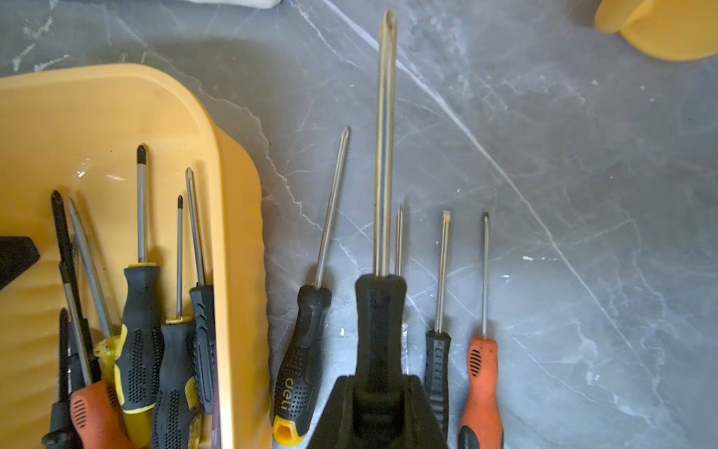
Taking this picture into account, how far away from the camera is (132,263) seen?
0.655 feet

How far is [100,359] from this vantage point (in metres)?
0.184

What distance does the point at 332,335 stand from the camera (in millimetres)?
185

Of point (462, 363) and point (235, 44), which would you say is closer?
point (462, 363)

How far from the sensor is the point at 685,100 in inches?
6.76

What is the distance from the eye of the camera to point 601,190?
17.4 centimetres

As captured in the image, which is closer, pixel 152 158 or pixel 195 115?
pixel 195 115

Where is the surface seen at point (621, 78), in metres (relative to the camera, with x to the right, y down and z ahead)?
(0.167, -0.087, 0.176)

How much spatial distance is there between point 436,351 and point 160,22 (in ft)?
0.920

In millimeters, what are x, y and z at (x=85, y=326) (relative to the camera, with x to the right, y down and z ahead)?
(-178, 62, 187)

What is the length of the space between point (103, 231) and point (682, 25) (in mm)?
382

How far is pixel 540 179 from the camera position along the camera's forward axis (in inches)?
6.98

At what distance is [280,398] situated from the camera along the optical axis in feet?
0.536

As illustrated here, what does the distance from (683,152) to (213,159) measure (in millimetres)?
271

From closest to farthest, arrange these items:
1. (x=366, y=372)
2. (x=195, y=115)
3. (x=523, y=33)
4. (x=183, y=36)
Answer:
(x=366, y=372) → (x=195, y=115) → (x=523, y=33) → (x=183, y=36)

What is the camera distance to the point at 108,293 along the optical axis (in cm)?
20.0

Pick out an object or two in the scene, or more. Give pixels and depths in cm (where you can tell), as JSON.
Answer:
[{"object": "storage box", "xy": [240, 238]}, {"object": "black-and-yellow driver", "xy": [301, 370], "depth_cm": 16.3}, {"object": "screwdriver", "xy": [384, 152]}, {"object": "bench", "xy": [570, 196], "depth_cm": 17.5}]

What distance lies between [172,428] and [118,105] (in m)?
0.174
